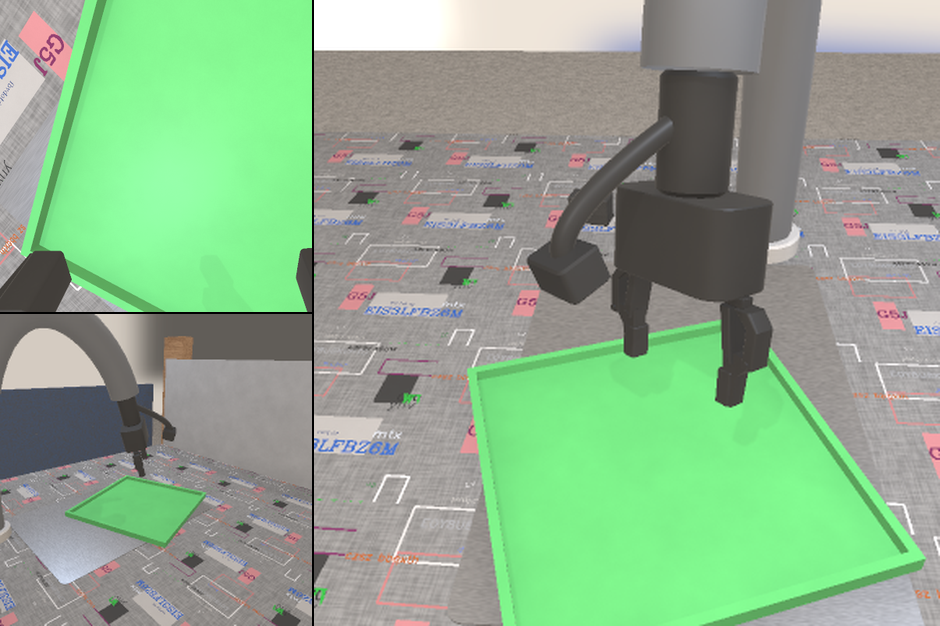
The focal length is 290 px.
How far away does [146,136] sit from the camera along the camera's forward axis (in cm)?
20.7

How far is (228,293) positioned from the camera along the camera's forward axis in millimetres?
214

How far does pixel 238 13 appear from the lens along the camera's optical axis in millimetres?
167

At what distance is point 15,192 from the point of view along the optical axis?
263mm

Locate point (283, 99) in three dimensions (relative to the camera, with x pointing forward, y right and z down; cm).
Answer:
(16.9, 7.8, -3.5)

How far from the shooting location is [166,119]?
19.9 centimetres

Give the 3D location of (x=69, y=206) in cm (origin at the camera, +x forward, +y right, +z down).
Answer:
(24.4, -6.6, 4.0)

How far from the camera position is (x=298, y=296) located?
0.640ft

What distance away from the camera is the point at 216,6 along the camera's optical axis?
0.17 meters

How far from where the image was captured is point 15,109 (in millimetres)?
245

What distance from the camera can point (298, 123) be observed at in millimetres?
169
